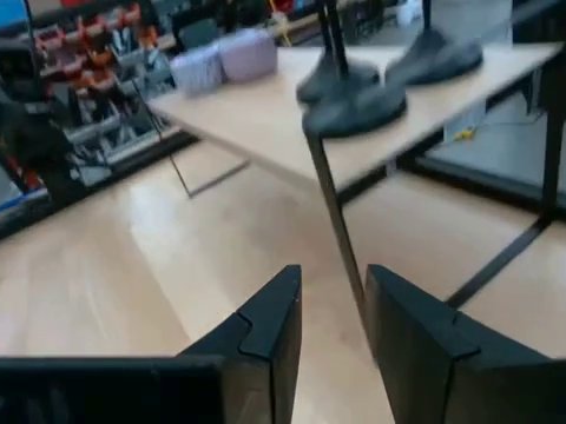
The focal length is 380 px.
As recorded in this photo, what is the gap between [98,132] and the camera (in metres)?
2.173

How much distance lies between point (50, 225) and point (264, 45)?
49.0 cm

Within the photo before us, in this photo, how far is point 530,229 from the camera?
0.323 metres

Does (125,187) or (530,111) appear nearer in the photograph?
(125,187)

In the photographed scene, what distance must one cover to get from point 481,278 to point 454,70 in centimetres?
16.1

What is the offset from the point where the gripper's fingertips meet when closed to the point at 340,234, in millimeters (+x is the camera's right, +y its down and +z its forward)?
(16, -7, 89)

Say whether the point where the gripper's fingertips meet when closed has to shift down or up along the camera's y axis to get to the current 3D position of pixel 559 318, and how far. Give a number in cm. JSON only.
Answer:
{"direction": "down", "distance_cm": 5.3}

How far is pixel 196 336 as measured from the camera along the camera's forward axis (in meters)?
0.342

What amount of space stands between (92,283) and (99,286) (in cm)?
1.6

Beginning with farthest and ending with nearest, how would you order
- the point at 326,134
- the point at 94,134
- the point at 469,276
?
the point at 94,134 → the point at 469,276 → the point at 326,134

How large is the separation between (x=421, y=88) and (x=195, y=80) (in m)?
0.268

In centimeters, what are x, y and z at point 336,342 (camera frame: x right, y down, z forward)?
(4.1, 10.0, 29.3)

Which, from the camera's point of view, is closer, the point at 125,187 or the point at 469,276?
the point at 469,276

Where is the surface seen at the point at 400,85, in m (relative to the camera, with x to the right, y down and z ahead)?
(0.075, -0.081, 0.243)

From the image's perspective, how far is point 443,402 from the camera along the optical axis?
0.060 metres

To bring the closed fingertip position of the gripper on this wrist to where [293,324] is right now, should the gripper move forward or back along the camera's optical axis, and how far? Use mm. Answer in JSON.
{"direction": "back", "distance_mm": 30}

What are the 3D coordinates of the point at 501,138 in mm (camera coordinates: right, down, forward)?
(1191, -402, 2047)

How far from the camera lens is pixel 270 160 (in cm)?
24.1

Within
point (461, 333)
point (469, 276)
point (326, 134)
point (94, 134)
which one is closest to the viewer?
point (461, 333)

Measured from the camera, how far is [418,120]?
0.220m

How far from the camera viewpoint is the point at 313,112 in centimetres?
25.3

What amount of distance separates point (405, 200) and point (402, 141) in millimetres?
222

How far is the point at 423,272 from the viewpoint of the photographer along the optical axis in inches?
12.73

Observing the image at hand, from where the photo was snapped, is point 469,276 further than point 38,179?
No

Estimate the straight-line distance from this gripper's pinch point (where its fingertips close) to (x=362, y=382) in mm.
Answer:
186

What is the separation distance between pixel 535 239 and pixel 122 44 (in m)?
2.273

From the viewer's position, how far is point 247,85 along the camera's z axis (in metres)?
0.418
